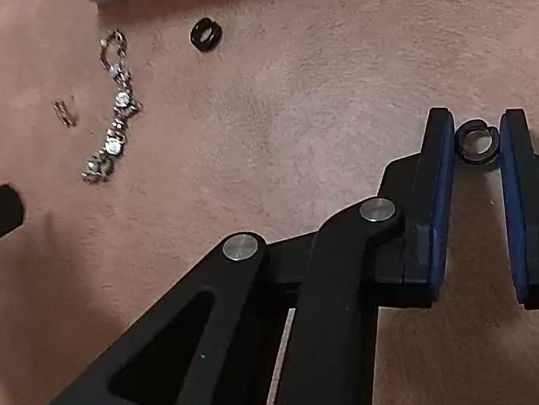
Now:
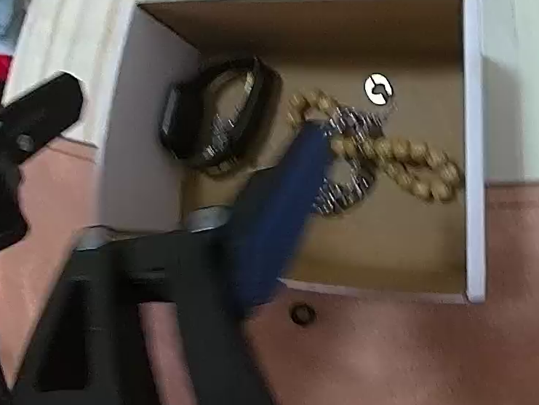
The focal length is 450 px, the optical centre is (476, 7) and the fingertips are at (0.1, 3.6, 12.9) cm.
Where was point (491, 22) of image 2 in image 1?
out of view
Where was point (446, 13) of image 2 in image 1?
out of view
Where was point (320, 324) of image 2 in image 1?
[227, 43]
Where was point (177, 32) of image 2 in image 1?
out of view
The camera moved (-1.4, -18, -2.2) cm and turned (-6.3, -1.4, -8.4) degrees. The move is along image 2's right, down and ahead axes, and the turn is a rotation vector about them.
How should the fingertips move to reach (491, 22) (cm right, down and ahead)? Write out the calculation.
Same point in image 1: out of view, so can't triangulate
Estimated depth ≈ 25.0 cm
Right of the camera = (x − centre x) × depth / focal length = (491 − 476) × 25.0 / 450 = 0.8 cm
Down from the camera = (y − centre y) × depth / focal length = (22 − 7) × 25.0 / 450 = 0.8 cm
From the fingertips = (right, down, depth) − fingertips = (0.8, 0.8, 25.0) − (0.1, 3.6, 12.9) = (0.7, -2.8, 12.1) cm
Would closing now pinch that exact spot? no
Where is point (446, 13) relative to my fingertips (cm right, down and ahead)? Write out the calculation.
Same point in image 1: out of view, so can't triangulate
Estimated depth ≈ 19.7 cm
Right of the camera = (x − centre x) × depth / focal length = (446 − 476) × 19.7 / 450 = -1.3 cm
Down from the camera = (y − centre y) × depth / focal length = (13 − 7) × 19.7 / 450 = 0.3 cm
From the fingertips = (right, down, depth) − fingertips = (-1.3, 0.3, 19.7) − (0.1, 3.6, 12.9) = (-1.4, -3.3, 6.8) cm
Would closing now pinch that exact spot? no
